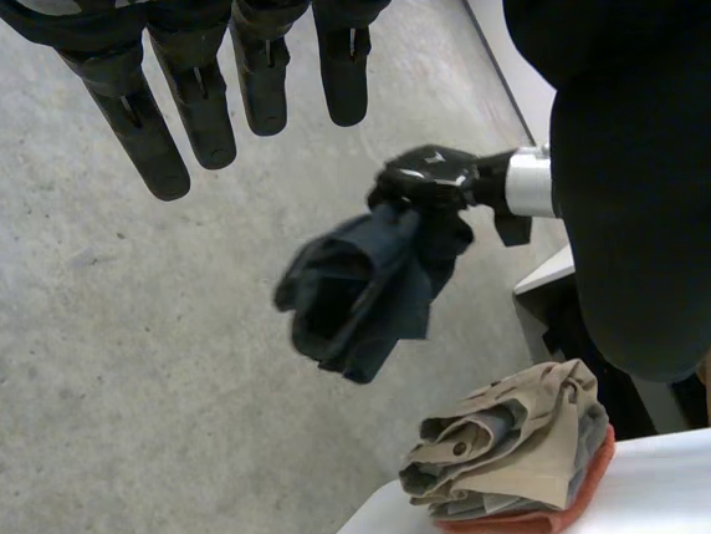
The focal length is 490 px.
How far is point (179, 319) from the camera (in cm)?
77.0
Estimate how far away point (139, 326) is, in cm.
72.0
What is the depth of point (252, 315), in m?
0.877
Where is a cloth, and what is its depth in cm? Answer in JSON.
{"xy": [528, 463], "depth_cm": 53.8}
